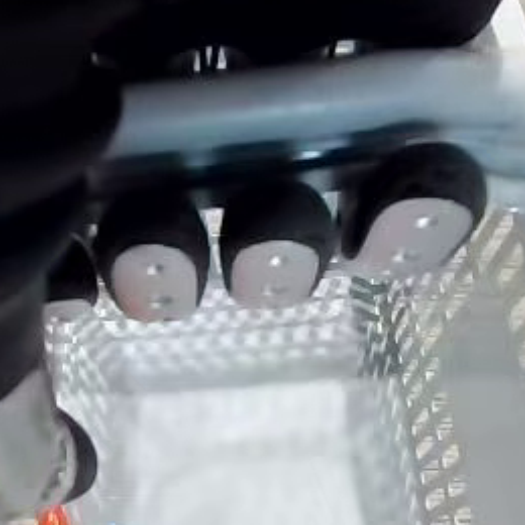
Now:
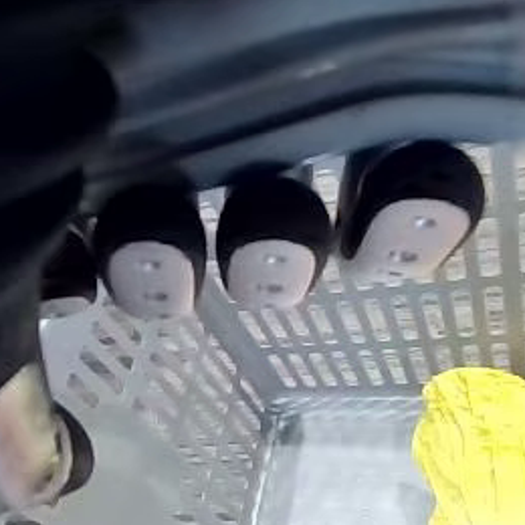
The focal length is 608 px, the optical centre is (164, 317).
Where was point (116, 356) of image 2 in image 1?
out of view
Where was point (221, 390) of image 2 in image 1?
hidden
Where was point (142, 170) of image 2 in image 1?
on the gripper
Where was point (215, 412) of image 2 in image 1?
hidden
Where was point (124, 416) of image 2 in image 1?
out of view
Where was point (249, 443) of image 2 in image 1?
hidden
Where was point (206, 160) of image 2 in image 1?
on the gripper
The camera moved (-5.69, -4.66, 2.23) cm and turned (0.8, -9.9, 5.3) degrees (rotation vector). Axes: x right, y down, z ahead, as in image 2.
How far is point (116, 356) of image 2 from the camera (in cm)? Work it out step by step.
In image 1: out of view, so can't triangulate
Depth by eye ≈ 26.3 cm
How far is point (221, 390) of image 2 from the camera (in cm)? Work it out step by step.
In image 1: hidden, so can't triangulate
Depth by eye ≈ 32.9 cm
